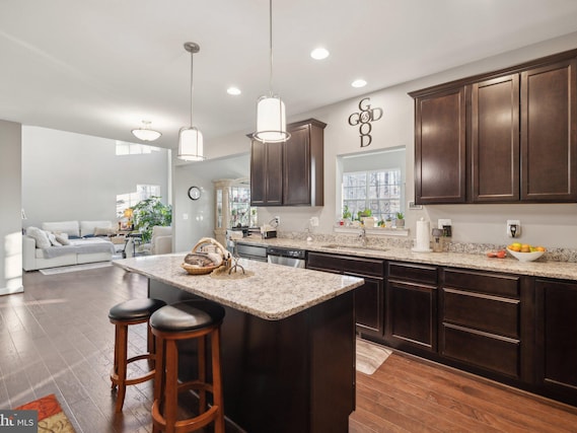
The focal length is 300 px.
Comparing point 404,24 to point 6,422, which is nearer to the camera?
point 6,422

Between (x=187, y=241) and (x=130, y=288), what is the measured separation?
2228mm

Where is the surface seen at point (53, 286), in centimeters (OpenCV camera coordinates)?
(-408, 122, 519)

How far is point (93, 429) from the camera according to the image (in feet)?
5.90

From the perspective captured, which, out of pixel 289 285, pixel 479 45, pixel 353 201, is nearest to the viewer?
pixel 289 285

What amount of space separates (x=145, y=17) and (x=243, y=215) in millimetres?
6947

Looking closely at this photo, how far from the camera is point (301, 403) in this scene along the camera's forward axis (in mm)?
1462

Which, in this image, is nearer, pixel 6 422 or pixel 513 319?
pixel 6 422

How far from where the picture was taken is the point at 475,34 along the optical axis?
2422 mm

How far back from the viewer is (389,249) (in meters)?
3.21

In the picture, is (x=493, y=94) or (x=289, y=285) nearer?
(x=289, y=285)

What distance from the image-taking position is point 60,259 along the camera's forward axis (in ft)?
22.4

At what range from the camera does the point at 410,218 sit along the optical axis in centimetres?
325

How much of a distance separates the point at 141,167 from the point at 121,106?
6.86 m

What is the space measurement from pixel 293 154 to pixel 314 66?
1243 mm

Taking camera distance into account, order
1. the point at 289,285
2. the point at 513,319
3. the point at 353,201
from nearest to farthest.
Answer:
1. the point at 289,285
2. the point at 513,319
3. the point at 353,201

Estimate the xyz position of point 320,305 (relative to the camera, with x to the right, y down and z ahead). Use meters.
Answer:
(0.17, 0.46, 1.53)

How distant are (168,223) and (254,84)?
22.7ft

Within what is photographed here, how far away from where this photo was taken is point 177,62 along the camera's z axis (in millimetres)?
2899

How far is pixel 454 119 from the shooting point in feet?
8.84

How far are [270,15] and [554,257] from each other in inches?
117

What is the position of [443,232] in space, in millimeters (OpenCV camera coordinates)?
(1570, 164, 2966)

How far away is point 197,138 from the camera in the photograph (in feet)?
9.15
